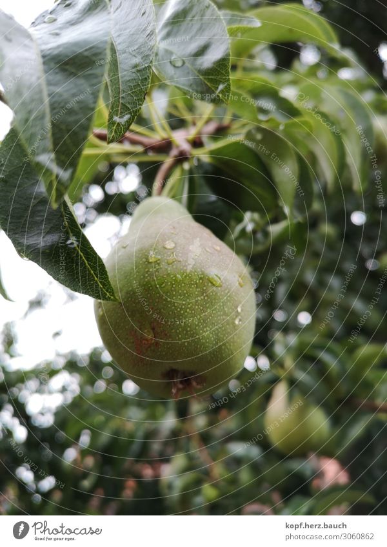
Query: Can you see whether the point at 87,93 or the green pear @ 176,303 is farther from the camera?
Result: The green pear @ 176,303 is farther.
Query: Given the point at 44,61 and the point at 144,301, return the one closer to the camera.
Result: The point at 44,61, by the look of it.
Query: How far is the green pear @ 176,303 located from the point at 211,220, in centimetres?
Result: Around 9.9 cm.
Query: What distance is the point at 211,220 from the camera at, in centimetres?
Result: The depth is 40.2 cm.
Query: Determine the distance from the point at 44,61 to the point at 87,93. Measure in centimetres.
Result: Around 1.8 cm, point to point.
